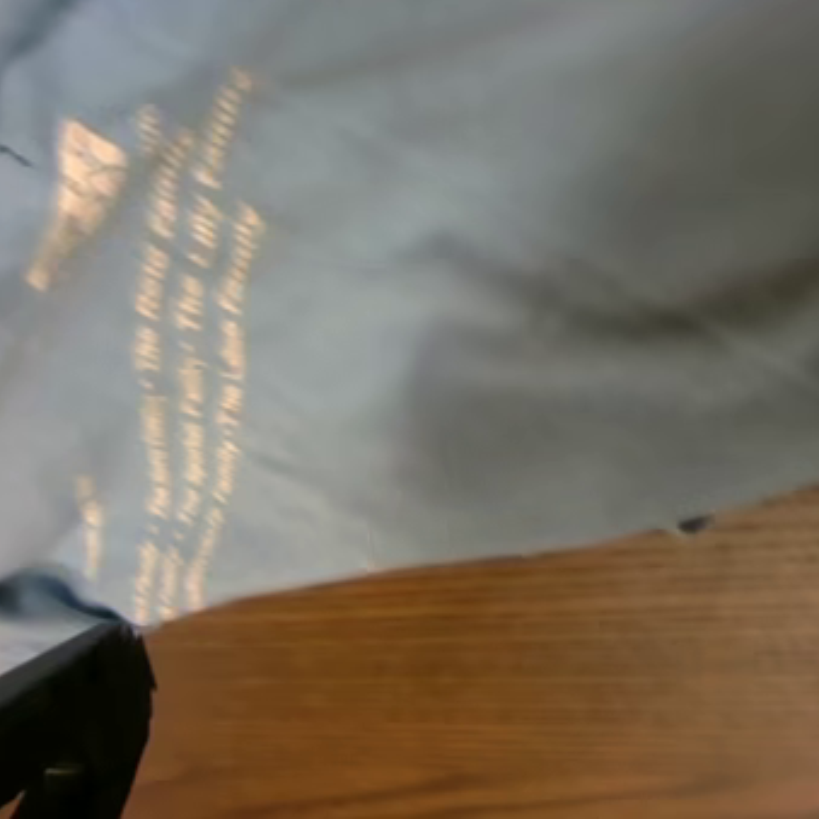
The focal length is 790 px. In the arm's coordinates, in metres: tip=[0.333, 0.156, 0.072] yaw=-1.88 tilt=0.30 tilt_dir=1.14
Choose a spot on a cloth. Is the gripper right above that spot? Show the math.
Cloth: pixel (310, 264)
Spot straight below the gripper: (626, 415)
Gap right in the image ≈ -0.068 m
Gap up in the image ≈ 0.028 m
Image right, in the arm's axes = (cos(yaw), sin(yaw)) = (cos(-1.88), sin(-1.88)) = (-0.304, -0.953)
Image up, in the arm's axes = (-sin(yaw), cos(yaw)) = (0.953, -0.304)
Move = gap right × image right + gap up × image up = -0.068 × (-0.304, -0.953) + 0.028 × (0.953, -0.304) = (0.047, 0.056) m
Target = tip + move = (0.333, 0.156) + (0.047, 0.056) = (0.380, 0.212) m
Length of the move = √(0.047² + 0.056²) = 0.073 m
Lined up (within 0.02 m)? 0.073 ≥ 0.02, so no
